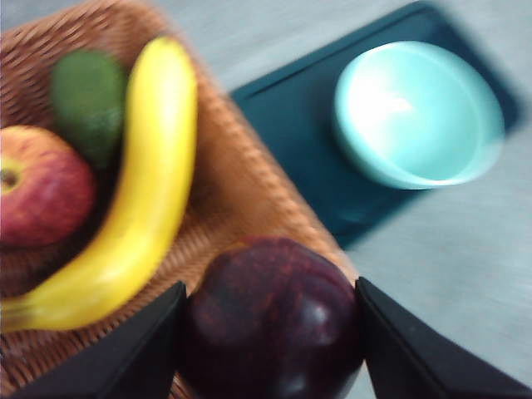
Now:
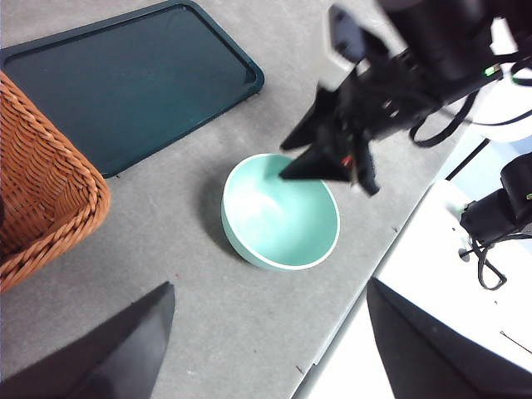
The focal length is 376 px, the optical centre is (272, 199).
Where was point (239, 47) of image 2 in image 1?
[496, 65]
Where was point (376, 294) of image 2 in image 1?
on the gripper
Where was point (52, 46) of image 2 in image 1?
[285, 81]
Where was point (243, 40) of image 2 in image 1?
[499, 52]
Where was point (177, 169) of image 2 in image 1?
[413, 244]
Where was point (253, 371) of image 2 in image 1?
out of view
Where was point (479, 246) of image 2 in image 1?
out of view
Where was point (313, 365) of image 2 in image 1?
out of view
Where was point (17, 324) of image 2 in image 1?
out of view
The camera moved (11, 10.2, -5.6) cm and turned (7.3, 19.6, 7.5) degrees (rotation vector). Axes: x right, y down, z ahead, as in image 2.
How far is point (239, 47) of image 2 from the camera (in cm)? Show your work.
In image 1: (496, 65)
Lens distortion: small
Corrected for the turn = (496, 65) rotated by (-7.3, -19.6, -7.5) degrees = (329, 113)
Shift in x = 329 - 239 = 90 px
Pixels from centre = 329 - 272 = 57 px
Depth = (focal length * move right - pixels from centre * move ahead) / shift = (376 * 11 - 57 * (-5.6)) / 90 = (4136 - (-319.2)) / 90 = 4455.2 / 90 = 49.5 cm
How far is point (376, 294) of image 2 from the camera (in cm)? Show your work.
In image 1: it moves with the camera, so can't triangulate
Depth ~ 11.1 cm
